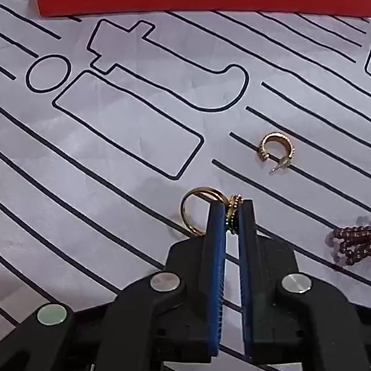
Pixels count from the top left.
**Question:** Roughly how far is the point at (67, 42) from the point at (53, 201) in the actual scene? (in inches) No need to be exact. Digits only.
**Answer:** 4

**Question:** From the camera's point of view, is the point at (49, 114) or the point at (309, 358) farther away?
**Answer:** point at (49, 114)

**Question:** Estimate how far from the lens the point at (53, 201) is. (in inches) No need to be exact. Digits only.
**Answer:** 6

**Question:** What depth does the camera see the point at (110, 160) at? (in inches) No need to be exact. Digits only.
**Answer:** 7

